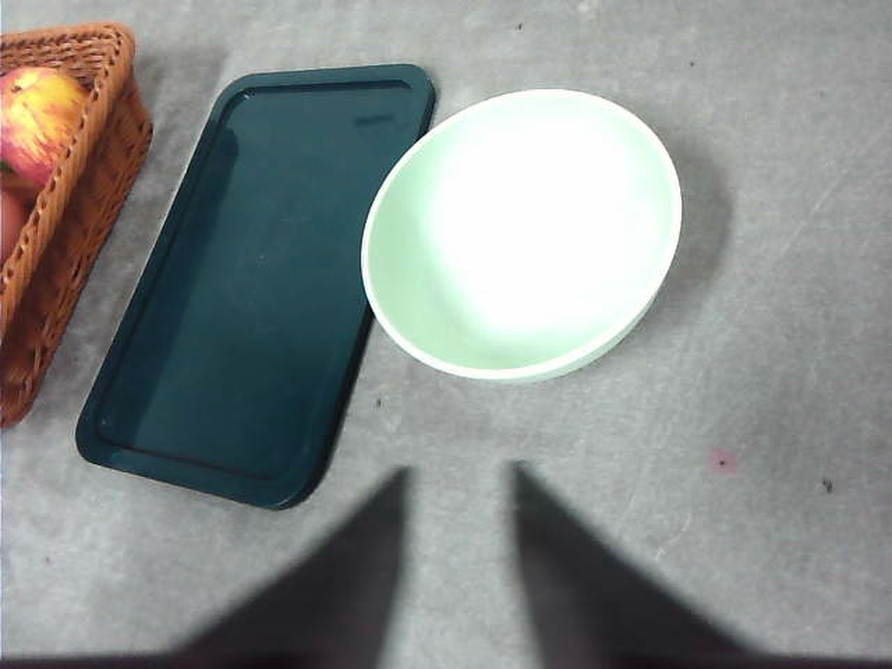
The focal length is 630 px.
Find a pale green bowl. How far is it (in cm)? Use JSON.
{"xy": [521, 236], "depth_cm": 32.8}
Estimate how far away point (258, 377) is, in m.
0.34
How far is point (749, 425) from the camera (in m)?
0.26
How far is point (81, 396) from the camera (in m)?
0.38
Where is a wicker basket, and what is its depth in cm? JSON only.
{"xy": [75, 209], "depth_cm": 38.9}
